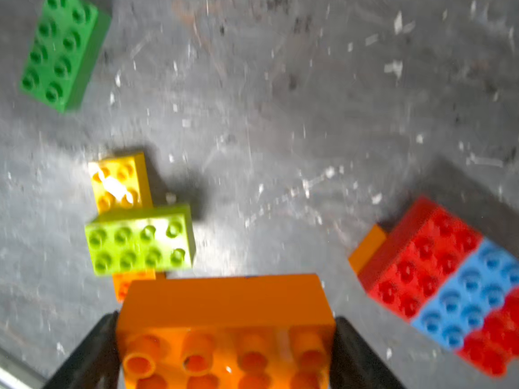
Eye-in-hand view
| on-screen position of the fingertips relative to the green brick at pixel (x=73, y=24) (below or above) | below |
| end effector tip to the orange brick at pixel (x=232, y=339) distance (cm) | 1.1 |
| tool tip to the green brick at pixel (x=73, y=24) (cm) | 17.6 |
